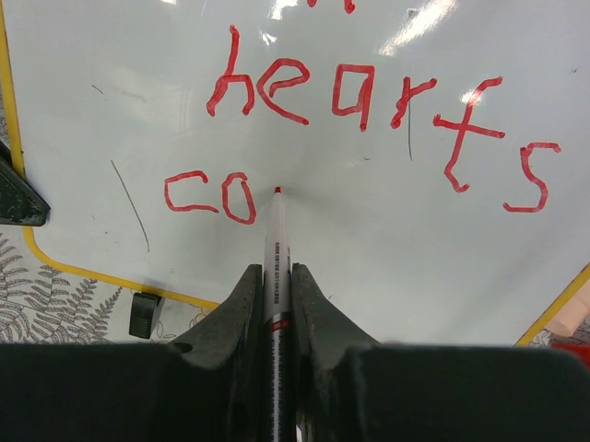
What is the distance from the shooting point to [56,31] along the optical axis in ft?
0.522

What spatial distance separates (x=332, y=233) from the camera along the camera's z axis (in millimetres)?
205

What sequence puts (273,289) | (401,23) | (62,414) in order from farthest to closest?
1. (401,23)
2. (273,289)
3. (62,414)

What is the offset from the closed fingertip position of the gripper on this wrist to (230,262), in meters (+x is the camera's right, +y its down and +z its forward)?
(-0.030, 0.003, 0.072)

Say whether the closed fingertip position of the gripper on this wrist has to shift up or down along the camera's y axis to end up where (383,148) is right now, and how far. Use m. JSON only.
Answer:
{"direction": "up", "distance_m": 0.052}

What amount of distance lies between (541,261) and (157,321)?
0.221m

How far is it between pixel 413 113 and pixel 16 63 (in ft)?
0.566

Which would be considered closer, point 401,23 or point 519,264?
point 401,23

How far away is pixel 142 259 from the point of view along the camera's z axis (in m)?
0.225

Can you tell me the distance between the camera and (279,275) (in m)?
0.133

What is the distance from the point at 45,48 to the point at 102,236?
0.321 ft

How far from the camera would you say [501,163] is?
17.9 centimetres

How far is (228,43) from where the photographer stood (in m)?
0.159

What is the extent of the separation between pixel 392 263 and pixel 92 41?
17.4cm

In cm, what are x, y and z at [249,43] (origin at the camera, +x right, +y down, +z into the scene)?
(-1.8, -7.1, 15.9)

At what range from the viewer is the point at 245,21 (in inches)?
6.07

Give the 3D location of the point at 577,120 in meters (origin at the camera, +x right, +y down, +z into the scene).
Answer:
(0.116, -0.041, 0.167)

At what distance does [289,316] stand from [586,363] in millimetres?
245

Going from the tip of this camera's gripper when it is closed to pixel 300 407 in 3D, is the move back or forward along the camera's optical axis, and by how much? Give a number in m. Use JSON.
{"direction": "back", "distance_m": 0.062}

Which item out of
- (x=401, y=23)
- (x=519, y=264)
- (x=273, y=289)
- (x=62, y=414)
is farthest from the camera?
(x=519, y=264)

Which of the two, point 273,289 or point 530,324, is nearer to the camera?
point 273,289

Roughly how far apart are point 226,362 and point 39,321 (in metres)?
0.241

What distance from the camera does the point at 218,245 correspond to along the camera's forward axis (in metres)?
0.215

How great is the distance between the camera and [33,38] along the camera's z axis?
0.529 ft

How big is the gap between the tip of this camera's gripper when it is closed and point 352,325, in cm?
6.2

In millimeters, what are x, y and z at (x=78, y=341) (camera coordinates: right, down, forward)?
(-137, 76, 244)

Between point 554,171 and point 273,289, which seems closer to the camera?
point 273,289
